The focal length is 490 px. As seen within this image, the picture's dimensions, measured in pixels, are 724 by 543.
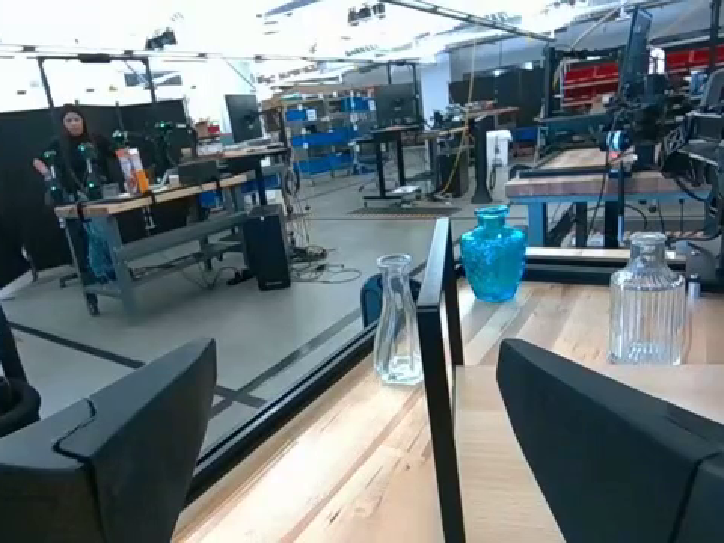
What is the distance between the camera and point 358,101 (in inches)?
196.43

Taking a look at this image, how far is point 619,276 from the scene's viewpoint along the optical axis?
19.42 inches

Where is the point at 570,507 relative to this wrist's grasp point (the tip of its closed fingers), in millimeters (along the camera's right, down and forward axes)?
(35, 20, -25)

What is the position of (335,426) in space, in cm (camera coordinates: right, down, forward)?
(-2.6, 14.4, 45.4)

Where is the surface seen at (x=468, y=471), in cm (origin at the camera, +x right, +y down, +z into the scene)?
(6.6, 12.6, 31.3)

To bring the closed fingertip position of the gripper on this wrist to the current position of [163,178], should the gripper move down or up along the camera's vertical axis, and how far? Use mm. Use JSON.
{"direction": "up", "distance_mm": 666}

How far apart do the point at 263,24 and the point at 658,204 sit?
394.2cm

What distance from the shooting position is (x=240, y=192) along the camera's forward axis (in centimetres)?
384.4

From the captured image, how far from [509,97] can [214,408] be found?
12.704 feet

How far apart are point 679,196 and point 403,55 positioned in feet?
12.42

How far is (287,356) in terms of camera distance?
261.1 cm

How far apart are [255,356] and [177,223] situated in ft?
5.16

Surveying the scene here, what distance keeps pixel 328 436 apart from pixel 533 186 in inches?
62.26

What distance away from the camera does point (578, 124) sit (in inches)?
81.02

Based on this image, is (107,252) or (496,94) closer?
(107,252)

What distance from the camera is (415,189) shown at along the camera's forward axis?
507.3 cm

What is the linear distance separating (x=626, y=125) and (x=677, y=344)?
1358mm

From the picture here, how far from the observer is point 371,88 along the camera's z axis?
4934mm

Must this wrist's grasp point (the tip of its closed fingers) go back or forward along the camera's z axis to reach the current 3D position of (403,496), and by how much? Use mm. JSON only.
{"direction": "forward", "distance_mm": 249}

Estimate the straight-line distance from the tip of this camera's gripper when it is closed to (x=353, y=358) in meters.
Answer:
0.47

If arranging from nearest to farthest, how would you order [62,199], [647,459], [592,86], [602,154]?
[647,459]
[602,154]
[592,86]
[62,199]

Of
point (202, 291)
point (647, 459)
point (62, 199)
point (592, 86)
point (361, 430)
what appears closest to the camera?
point (647, 459)

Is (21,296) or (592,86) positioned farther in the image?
(21,296)

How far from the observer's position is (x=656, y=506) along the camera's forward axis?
0.223 feet

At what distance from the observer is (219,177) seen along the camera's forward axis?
3.43 metres

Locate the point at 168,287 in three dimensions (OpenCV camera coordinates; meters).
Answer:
(-1.691, 0.138, 4.121)

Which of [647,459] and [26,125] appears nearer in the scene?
[647,459]
